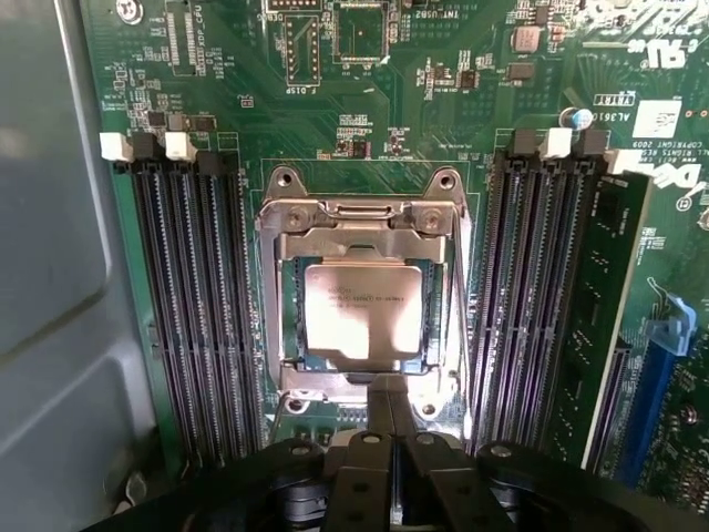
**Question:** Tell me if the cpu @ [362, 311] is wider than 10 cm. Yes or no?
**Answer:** no

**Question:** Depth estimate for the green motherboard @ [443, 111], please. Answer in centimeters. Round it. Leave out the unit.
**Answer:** 14

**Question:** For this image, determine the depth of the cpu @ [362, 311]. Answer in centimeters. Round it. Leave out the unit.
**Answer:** 16

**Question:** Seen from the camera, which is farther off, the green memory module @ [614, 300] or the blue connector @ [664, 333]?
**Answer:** blue connector

